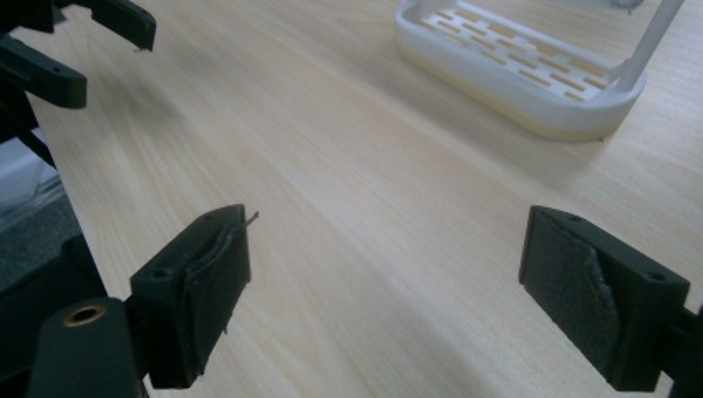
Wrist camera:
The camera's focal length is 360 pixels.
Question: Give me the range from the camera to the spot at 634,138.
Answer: 19.7cm

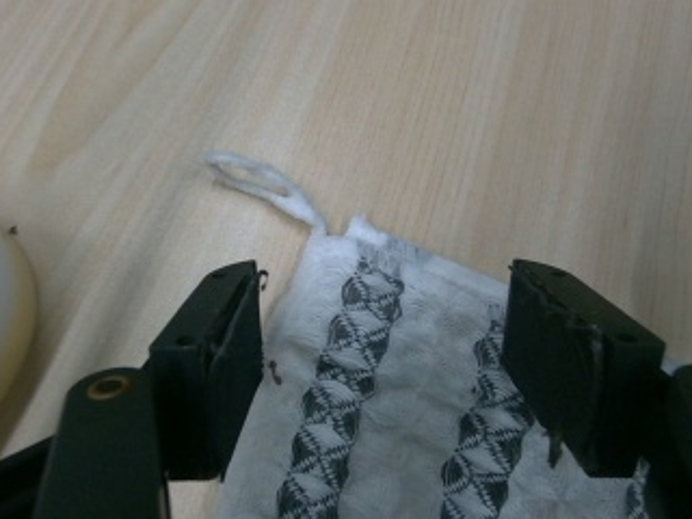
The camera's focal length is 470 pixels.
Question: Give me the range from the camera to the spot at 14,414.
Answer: 11.1cm

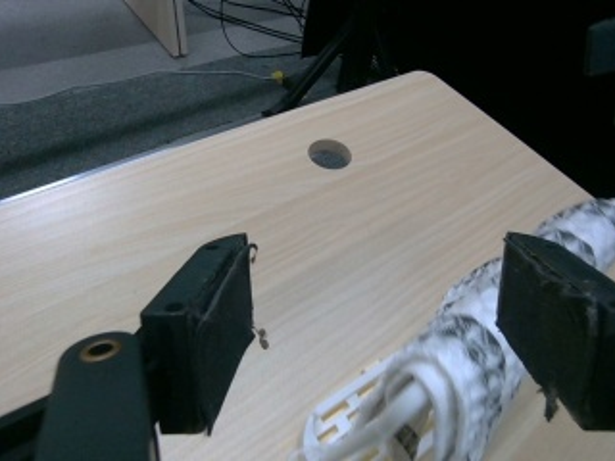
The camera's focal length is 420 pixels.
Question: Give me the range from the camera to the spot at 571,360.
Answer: 6.9cm

